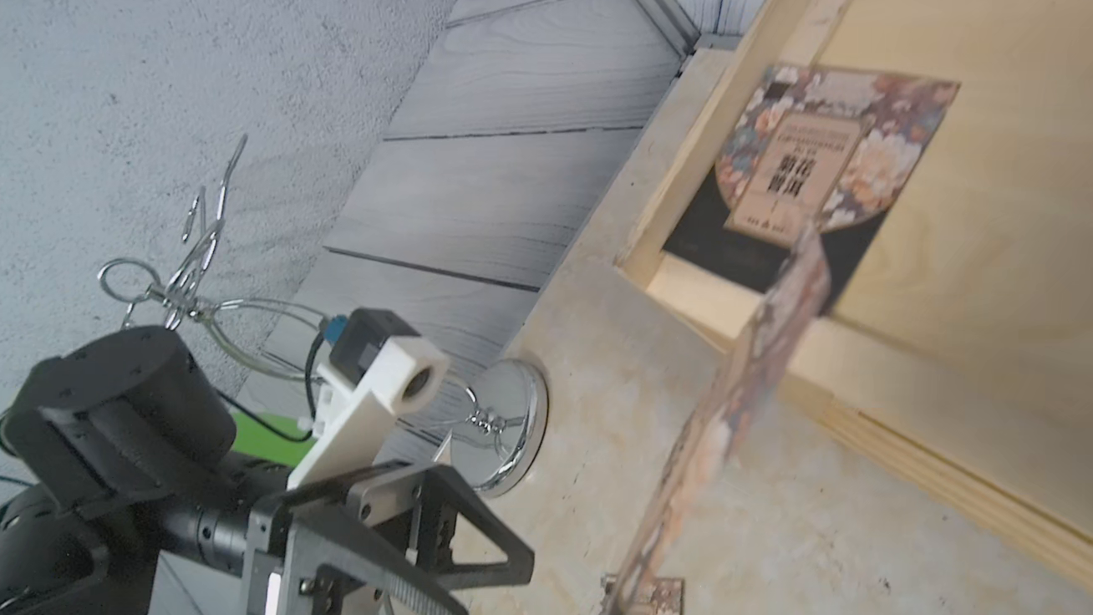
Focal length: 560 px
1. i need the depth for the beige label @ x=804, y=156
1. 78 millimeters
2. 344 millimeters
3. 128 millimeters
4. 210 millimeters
4.
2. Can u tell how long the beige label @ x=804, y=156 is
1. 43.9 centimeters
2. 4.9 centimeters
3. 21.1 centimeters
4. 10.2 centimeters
2.
